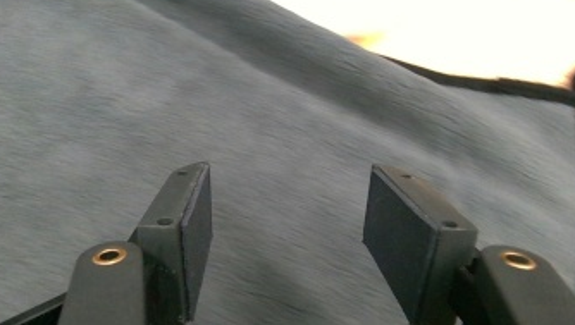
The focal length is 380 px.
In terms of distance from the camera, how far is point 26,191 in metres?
0.141

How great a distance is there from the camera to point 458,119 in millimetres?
198

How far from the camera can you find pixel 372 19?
0.794 feet

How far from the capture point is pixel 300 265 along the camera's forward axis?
139 millimetres

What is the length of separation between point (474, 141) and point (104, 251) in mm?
178

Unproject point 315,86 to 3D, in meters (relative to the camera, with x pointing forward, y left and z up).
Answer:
(0.197, -0.014, 0.039)

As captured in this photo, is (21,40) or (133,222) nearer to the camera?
(133,222)

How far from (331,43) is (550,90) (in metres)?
0.128

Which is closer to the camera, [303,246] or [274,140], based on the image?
[303,246]

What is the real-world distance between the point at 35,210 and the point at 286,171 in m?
0.102

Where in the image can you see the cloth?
(68,104)

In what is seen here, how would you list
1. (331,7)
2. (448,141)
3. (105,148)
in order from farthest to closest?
(331,7), (448,141), (105,148)

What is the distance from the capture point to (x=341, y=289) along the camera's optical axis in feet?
0.445

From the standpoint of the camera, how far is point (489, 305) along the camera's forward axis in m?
0.063

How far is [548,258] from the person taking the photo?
156 mm

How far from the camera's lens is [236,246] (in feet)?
0.460

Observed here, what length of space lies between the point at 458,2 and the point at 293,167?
0.635 feet

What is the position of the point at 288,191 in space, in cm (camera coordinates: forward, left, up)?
(15.8, 0.0, -1.2)
